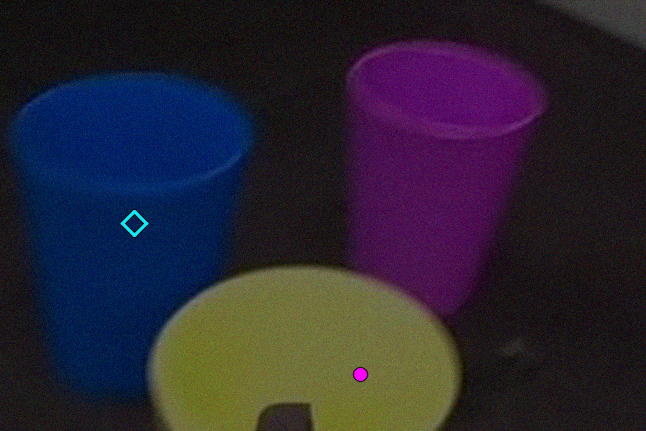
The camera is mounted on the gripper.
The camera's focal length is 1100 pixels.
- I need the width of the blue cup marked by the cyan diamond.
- 5.4cm
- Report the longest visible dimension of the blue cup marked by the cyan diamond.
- 9.6cm
